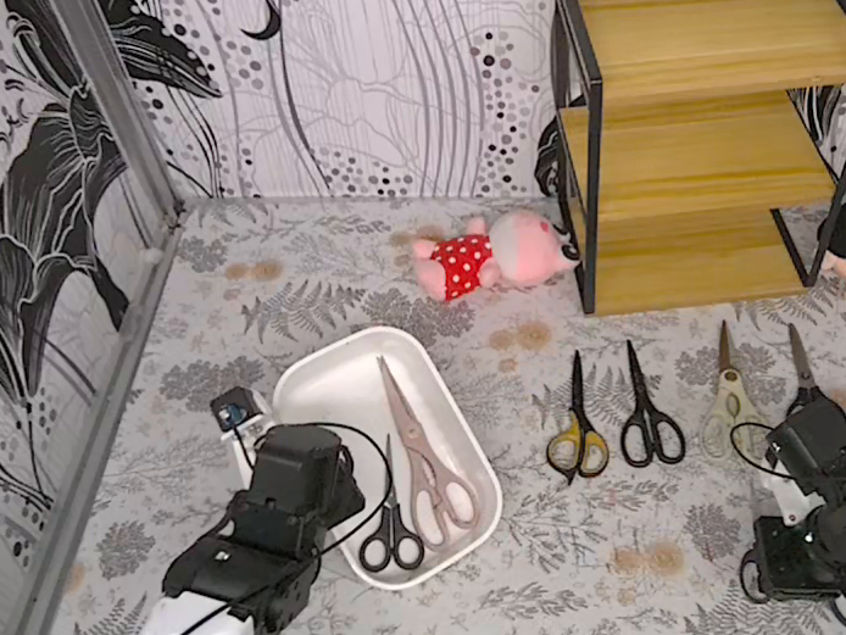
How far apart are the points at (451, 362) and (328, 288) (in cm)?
20.6
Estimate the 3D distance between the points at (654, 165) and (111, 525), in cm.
73.1
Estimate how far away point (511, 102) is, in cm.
115.7
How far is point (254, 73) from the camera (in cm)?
111.6
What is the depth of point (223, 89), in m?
1.13
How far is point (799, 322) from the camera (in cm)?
110.7
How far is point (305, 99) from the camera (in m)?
1.15
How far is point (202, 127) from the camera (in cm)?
117.8
